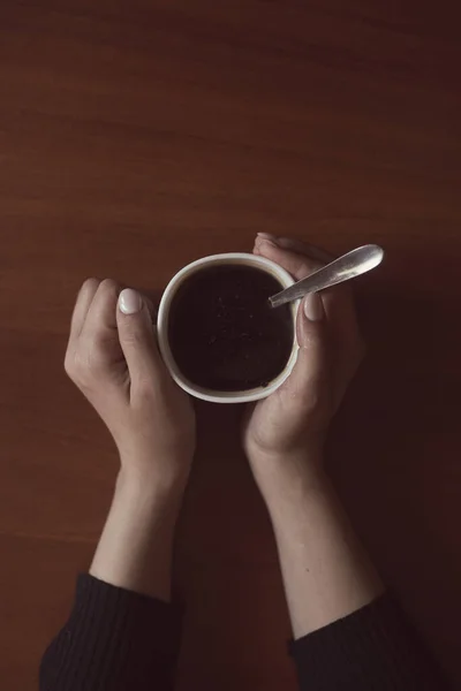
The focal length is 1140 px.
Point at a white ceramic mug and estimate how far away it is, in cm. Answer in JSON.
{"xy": [165, 327], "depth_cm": 72.0}
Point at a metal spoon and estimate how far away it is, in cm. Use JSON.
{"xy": [332, 274], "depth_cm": 68.4}
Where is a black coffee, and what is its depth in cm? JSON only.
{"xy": [229, 328], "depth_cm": 72.6}
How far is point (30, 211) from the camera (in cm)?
81.1
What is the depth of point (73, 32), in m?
0.820
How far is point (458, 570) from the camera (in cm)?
80.0
